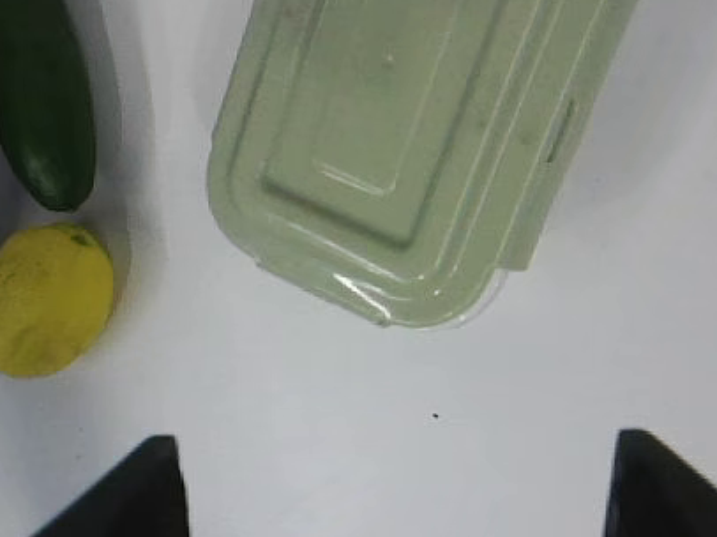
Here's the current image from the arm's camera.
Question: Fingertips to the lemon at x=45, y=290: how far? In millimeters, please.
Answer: 245 millimeters

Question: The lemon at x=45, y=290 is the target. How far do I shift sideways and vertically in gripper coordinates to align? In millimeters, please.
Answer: 126 millimeters to the left / 55 millimeters down

